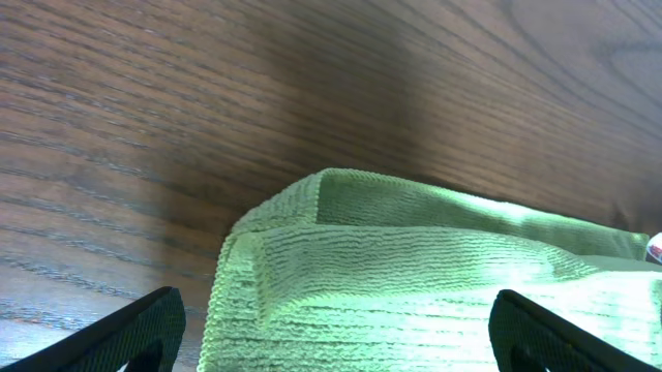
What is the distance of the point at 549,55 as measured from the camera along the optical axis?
23.7 cm

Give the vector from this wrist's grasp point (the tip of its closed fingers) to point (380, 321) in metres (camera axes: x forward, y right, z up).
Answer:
(0.067, 0.024, -0.032)

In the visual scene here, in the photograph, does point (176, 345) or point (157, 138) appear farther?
point (157, 138)

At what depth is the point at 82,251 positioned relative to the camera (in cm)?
12.6

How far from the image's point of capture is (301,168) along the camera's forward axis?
161 millimetres

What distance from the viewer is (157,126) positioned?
140 millimetres

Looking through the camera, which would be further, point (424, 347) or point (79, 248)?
point (424, 347)

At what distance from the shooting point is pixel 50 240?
12.3cm

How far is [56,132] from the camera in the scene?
12.7 centimetres

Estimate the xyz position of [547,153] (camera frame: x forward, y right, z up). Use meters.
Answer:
(0.227, 0.146, 0.023)

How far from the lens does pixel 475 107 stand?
206 mm

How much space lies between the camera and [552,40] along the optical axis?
0.787ft

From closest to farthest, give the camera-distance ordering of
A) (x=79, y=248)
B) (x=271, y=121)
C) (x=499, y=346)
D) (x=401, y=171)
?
1. (x=499, y=346)
2. (x=79, y=248)
3. (x=271, y=121)
4. (x=401, y=171)

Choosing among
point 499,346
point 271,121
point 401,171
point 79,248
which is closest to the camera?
point 499,346

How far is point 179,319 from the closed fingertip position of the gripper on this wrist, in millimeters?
43

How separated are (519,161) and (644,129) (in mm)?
150

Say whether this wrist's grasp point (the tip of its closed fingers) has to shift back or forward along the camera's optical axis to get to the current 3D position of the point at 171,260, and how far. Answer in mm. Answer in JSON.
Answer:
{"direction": "forward", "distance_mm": 42}

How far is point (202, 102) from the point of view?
0.484 ft

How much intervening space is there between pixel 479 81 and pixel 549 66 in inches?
2.76

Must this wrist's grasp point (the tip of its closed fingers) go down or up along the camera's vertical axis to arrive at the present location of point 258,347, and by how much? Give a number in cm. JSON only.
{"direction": "down", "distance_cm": 3.4}

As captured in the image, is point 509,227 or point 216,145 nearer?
point 216,145

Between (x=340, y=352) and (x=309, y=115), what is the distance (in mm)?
113

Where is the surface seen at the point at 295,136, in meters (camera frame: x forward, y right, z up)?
(0.162, -0.018, 0.024)

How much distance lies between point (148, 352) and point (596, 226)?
278 millimetres

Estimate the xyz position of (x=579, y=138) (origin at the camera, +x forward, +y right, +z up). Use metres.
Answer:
(0.241, 0.179, 0.034)

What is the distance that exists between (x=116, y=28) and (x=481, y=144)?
197 mm

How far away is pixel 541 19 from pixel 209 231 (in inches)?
10.33
